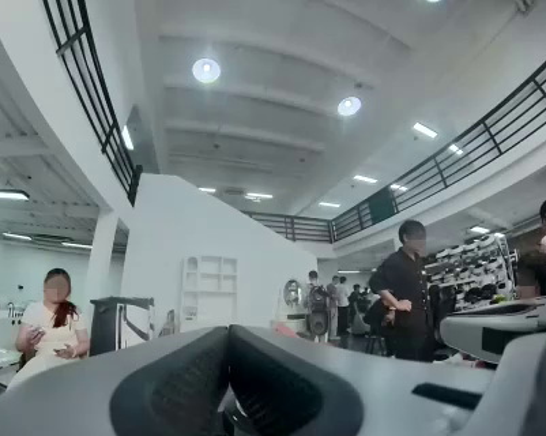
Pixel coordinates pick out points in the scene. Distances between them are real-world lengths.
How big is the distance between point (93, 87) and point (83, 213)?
2.181 m

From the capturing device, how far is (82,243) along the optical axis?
4.085 meters

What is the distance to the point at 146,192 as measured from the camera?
3686 mm

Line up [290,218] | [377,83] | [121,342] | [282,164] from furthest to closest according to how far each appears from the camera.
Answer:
[282,164] → [290,218] → [377,83] → [121,342]

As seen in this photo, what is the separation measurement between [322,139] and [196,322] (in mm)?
6638

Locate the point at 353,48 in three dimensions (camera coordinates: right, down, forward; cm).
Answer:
(205.2, -388.1, 405.4)

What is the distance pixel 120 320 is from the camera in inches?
69.27

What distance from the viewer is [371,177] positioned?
8115mm

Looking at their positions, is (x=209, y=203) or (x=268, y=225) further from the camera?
(x=268, y=225)

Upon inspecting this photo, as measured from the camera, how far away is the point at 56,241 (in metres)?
3.690

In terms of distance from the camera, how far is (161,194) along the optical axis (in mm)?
3792

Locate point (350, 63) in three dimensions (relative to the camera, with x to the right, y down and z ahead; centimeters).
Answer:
(206.1, -373.2, 443.0)

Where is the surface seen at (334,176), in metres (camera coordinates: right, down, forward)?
(2.269, -1.511, 7.619)

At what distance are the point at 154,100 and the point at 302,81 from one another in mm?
3777

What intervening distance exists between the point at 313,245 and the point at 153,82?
6.306m

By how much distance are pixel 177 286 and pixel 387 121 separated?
23.594 feet

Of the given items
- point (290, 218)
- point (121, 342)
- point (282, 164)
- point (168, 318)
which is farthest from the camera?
point (282, 164)

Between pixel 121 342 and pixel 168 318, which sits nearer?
pixel 121 342

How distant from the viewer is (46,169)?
1697mm

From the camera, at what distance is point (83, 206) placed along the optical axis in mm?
2685

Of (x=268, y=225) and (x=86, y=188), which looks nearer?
(x=86, y=188)

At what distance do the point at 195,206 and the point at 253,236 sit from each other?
1361 mm

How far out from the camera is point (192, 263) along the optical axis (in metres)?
3.446
